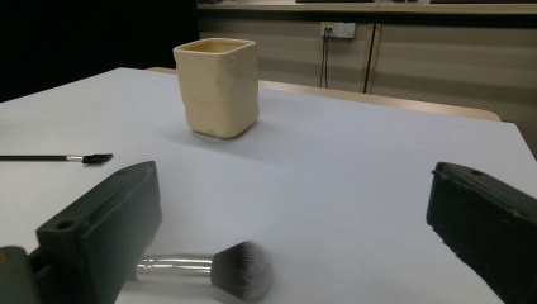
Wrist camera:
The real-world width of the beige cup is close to 95 millimeters.
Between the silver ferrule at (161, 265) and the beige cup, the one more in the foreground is the silver ferrule.
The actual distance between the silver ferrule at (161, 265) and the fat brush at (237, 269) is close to 55 millimeters.
